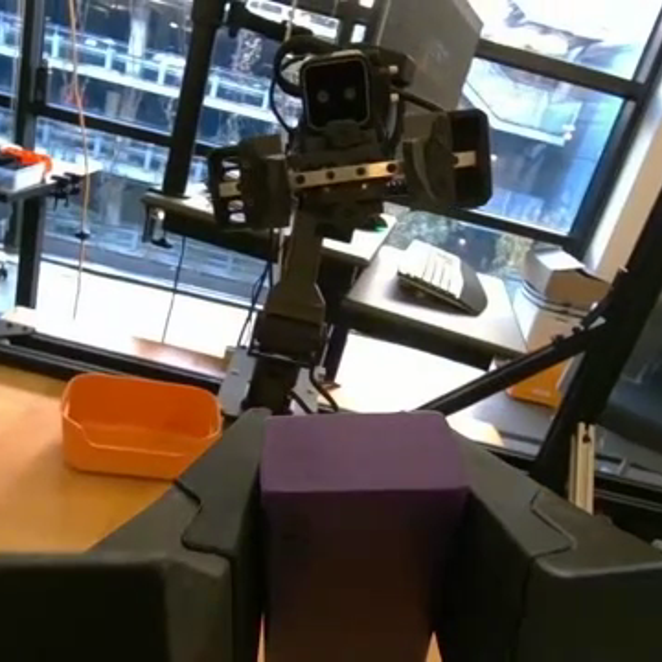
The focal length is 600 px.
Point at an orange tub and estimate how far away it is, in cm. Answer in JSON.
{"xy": [135, 423], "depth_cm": 65.5}
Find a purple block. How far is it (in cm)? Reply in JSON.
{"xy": [357, 482], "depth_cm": 7.4}
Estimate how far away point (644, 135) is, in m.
3.110
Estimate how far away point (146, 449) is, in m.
0.631
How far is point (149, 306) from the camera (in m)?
3.109
